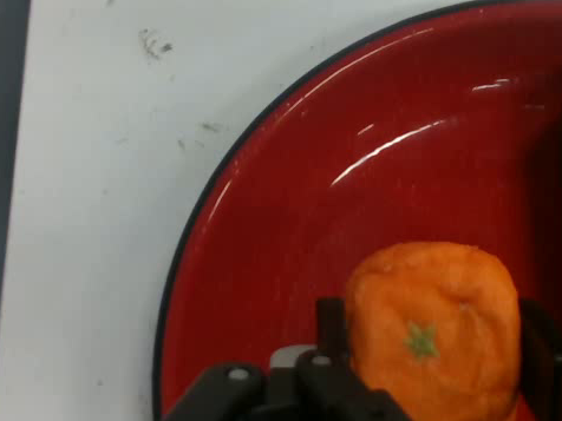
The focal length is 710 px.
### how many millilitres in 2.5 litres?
2500 mL

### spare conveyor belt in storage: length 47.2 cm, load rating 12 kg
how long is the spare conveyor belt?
47.2 cm

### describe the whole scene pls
A shiny red dish with a black rim sits on a white surface that has some dark smudges. At the bottom right, an orange rounded object with a green star-shaped mark is between dark gripper parts. A dark strip runs along the left edge of the view.

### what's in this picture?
A dark gripper is at an orange, rounded object with a small green star-shaped mark, over a glossy red dish with a black rim on a white surface.

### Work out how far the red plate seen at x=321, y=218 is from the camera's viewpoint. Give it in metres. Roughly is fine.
0.27 metres

